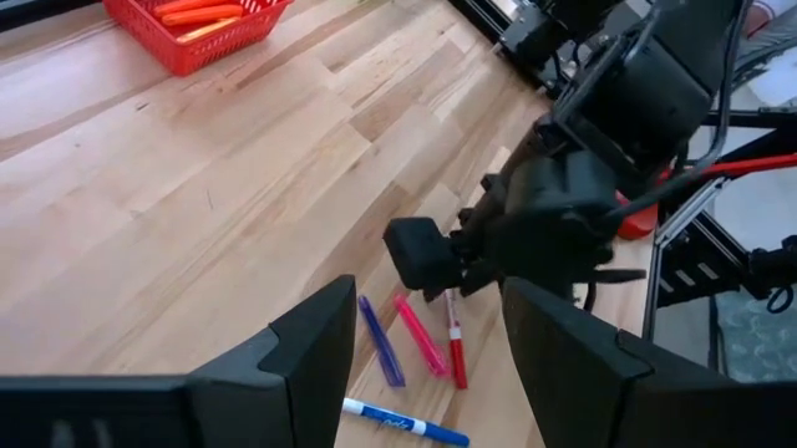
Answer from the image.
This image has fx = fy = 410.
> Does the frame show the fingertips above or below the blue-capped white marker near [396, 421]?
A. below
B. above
B.
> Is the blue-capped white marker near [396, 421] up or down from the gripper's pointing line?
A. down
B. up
A.
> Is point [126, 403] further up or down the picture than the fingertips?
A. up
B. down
B.
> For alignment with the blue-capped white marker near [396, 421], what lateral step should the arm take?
left 15 millimeters
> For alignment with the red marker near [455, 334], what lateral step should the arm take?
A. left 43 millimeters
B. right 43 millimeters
B.
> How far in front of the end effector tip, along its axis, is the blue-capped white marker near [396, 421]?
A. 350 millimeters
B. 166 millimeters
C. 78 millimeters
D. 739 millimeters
B.
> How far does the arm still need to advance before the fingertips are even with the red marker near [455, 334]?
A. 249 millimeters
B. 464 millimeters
A.
